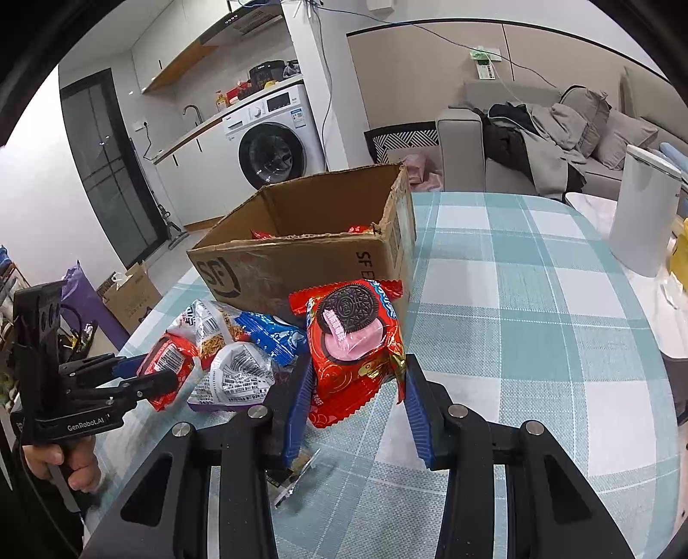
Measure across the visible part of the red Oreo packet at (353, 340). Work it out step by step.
Actual span ≈ 6.0 cm
Edges: (343, 282), (364, 404)
Apparent span = √((364 - 343)² + (404 - 282)²) = 124 px
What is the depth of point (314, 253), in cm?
17.0
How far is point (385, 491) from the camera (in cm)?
13.3
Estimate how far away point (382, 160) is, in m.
1.752
